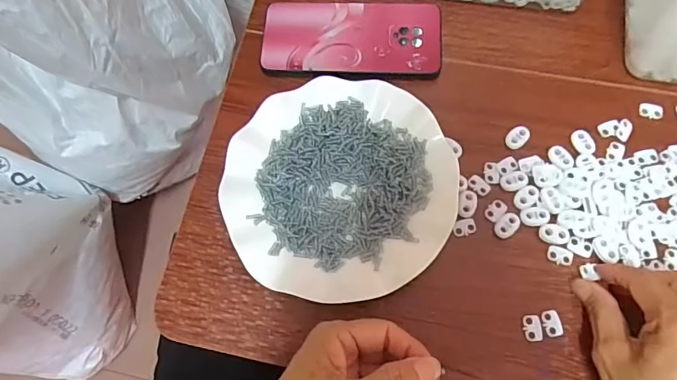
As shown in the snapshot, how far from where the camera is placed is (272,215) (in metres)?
0.374

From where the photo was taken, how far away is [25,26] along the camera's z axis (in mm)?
522

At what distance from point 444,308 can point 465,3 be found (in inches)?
11.37

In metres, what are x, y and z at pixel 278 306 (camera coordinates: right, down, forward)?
(-0.047, 0.092, 0.365)

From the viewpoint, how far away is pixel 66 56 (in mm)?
557

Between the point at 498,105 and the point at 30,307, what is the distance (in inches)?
27.67

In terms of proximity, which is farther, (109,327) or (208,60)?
(109,327)

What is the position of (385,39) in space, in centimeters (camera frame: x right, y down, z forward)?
(4.3, -13.9, 42.6)

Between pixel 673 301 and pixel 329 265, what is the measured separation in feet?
0.740

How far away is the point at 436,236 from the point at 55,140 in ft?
2.029

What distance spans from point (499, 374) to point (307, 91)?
0.272 meters

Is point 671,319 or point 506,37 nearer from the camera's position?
point 671,319

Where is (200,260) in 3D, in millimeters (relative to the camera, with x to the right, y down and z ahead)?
(-115, 59, 386)

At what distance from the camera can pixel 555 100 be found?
0.407 metres

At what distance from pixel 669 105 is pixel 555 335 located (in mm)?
226

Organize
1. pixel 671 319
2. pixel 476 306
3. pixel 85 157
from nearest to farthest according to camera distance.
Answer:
pixel 671 319 < pixel 476 306 < pixel 85 157

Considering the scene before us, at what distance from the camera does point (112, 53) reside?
58.9cm

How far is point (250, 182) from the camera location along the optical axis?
0.381 meters

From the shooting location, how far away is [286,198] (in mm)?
379

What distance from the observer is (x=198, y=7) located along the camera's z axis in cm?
68.4

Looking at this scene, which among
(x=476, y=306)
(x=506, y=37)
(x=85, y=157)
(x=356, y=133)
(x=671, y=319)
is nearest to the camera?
(x=671, y=319)

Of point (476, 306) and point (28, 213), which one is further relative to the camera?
point (28, 213)

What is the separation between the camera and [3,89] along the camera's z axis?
0.659 meters
